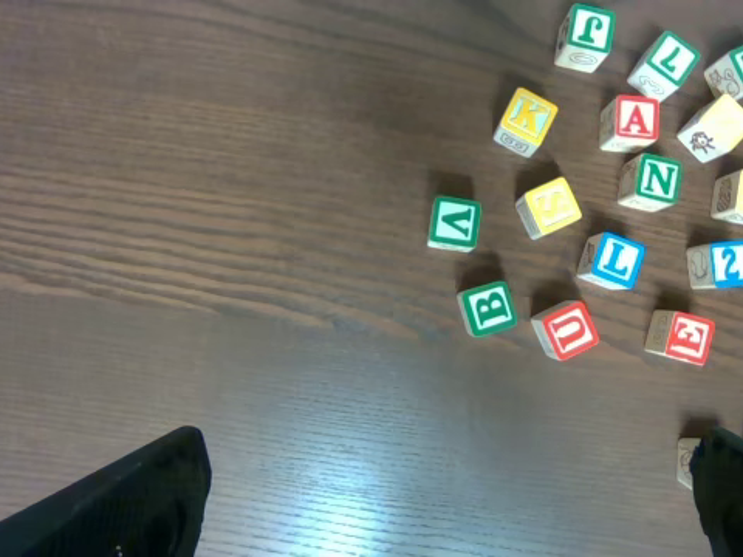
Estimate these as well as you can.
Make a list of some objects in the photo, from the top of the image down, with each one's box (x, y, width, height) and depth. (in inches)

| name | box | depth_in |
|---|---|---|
| wooden alphabet block | [554, 3, 61, 70] | 13.2 |
| wooden alphabet block | [628, 31, 72, 71] | 13.3 |
| wooden alphabet block | [494, 88, 65, 70] | 12.9 |
| wooden alphabet block | [599, 94, 60, 59] | 13.2 |
| wooden alphabet block | [618, 153, 65, 59] | 13.1 |
| wooden alphabet block | [515, 178, 67, 62] | 12.9 |
| wooden alphabet block | [427, 196, 54, 56] | 12.7 |
| wooden alphabet block | [577, 232, 68, 57] | 12.9 |
| wooden alphabet block | [458, 282, 59, 55] | 12.6 |
| wooden alphabet block | [531, 302, 68, 60] | 12.8 |
| wooden alphabet block | [645, 311, 70, 54] | 13.0 |

